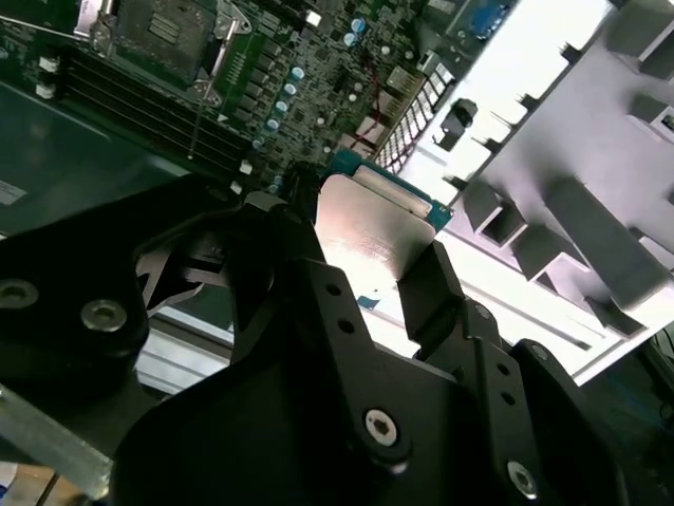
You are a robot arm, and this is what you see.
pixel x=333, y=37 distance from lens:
276 mm.
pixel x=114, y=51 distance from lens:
286 mm.
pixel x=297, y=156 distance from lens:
325 mm.
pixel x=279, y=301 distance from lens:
90 mm.
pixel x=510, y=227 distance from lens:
327 mm.
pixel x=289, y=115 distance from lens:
308 mm.
